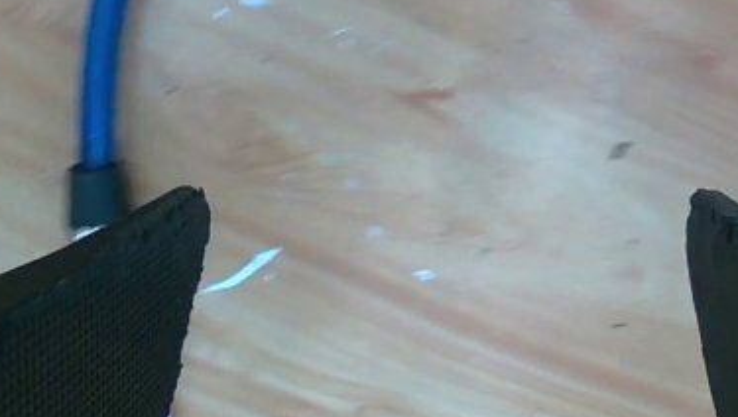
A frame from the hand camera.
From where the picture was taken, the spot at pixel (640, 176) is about 13.0in away.
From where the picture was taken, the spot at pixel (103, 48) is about 12.4in away.
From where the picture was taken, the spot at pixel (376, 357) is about 14.0in away.
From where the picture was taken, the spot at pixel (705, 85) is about 12.5in away.
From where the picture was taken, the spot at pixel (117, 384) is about 4.7in away.
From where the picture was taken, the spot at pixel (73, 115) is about 13.3in away.
